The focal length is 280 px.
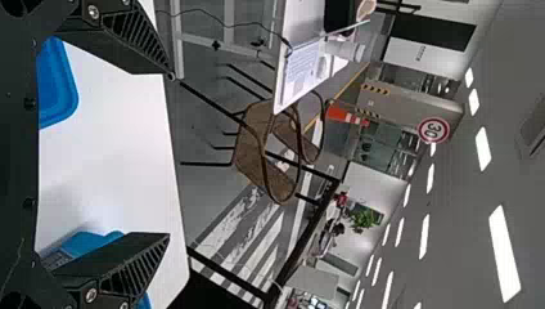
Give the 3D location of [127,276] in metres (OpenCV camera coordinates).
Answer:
(-0.067, 0.057, 0.128)

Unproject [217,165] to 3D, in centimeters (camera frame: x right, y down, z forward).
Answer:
(-33.4, 7.3, 169.3)

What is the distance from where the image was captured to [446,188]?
601.6 centimetres

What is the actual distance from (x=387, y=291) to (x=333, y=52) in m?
7.659

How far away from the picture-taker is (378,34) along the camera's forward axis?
797.3 cm

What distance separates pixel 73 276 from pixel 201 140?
191.5 centimetres

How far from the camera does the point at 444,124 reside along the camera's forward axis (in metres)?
4.347

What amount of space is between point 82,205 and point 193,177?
5.403ft

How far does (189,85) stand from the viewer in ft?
5.498

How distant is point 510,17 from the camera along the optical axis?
20.490ft

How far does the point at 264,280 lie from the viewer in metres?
4.979

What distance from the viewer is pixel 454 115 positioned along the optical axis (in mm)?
7159

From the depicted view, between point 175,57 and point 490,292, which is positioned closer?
point 175,57

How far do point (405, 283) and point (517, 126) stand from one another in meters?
4.074

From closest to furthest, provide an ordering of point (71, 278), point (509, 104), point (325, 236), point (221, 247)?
point (71, 278)
point (221, 247)
point (509, 104)
point (325, 236)

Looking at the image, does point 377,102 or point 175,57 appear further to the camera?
point 377,102

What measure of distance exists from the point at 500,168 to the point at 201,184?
415.3 centimetres

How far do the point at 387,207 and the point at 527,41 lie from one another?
625.1 cm

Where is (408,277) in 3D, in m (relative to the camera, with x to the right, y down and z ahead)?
(3.033, 2.783, 6.189)

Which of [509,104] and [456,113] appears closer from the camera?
[509,104]

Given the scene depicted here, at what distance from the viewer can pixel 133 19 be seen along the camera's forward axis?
13.0 cm

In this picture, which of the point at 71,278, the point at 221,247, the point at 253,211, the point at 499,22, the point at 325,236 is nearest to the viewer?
the point at 71,278

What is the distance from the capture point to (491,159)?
4310mm
